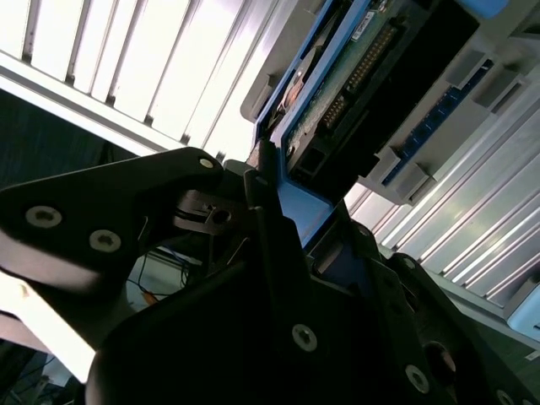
depth order the spot at pixel (436,222) vs the spot at pixel (391,150) - farther = the spot at pixel (436,222)
slatted table position in the image = (169,58)
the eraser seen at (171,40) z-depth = not in frame
sensor-to-spot at pixel (199,90) distance = 32 centimetres
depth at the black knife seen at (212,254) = no black knife visible
